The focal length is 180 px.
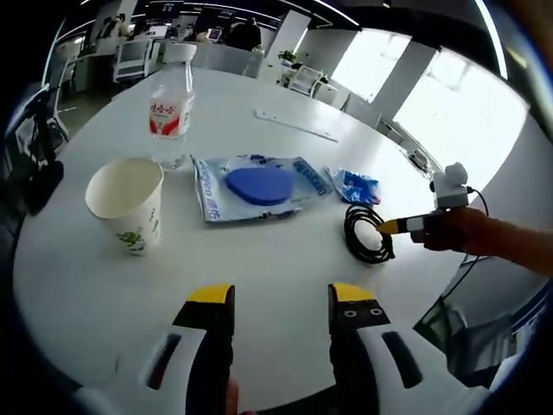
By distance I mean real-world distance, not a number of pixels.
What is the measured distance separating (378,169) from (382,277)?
0.450 meters

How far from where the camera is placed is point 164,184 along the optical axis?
206 millimetres

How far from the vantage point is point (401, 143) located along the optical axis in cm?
212.6

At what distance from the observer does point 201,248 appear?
0.178m

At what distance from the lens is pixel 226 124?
366 millimetres

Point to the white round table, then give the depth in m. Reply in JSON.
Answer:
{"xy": [259, 259], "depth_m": 0.198}

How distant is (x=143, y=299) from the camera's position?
116 millimetres

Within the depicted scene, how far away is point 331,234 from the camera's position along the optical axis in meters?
0.271

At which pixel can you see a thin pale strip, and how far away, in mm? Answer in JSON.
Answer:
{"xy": [294, 125], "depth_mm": 503}

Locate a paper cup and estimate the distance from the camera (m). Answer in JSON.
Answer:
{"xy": [125, 203], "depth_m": 0.127}

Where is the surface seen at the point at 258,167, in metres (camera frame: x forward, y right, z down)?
(0.293, -0.038, -0.064)

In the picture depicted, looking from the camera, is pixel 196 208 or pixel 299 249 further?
pixel 299 249

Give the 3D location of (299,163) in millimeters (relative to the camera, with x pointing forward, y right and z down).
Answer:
(329, 32, -78)

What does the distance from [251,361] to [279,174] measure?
26.3 cm

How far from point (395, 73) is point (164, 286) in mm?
3625

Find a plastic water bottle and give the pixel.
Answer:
(171,108)

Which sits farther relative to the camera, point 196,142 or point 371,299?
point 196,142

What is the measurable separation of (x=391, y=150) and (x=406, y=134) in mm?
1641

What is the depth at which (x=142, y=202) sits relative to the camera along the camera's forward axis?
107mm

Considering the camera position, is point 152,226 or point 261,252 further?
point 261,252

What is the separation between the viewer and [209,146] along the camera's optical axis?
0.292m
